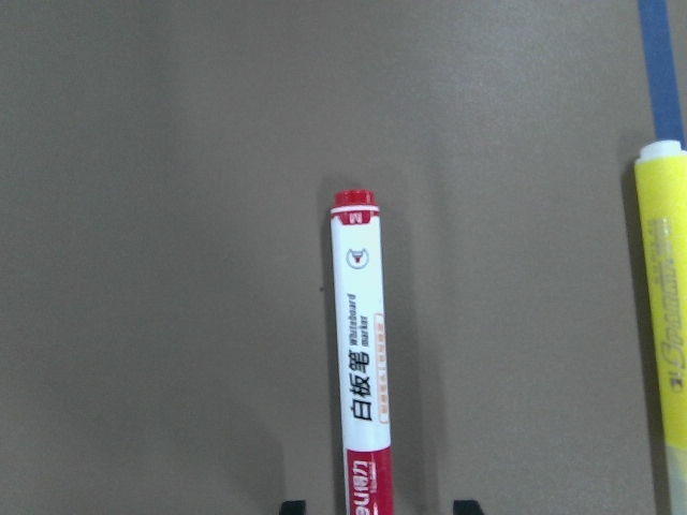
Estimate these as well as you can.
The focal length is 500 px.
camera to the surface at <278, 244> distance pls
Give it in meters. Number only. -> 0.167
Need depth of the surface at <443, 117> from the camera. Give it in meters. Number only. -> 0.169
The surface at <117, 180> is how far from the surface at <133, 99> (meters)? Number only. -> 0.028
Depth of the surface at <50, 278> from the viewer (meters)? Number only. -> 0.166
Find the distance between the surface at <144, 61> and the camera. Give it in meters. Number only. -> 0.169
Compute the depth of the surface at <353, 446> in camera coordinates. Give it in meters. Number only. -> 0.151
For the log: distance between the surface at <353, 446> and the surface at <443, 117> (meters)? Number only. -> 0.111
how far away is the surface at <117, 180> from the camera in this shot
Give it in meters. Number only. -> 0.167
